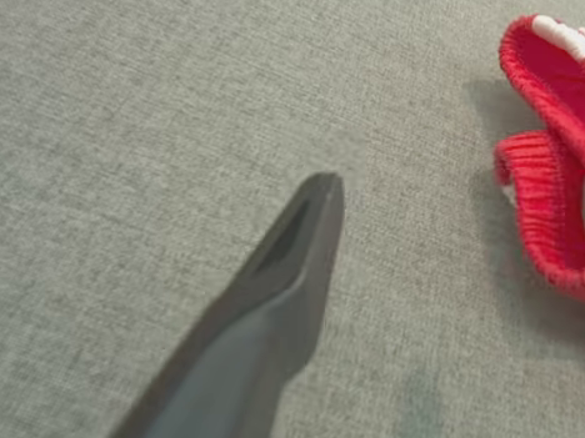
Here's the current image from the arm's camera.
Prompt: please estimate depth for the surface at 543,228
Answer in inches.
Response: 6.1 in

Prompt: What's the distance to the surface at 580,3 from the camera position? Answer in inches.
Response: 11.0 in

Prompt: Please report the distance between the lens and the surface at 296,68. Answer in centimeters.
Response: 18.7 cm

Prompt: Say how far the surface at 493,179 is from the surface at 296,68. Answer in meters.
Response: 0.069 m

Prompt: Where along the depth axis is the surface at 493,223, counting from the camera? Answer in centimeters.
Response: 17.1 cm

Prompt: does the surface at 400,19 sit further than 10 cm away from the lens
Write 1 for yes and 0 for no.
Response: 1

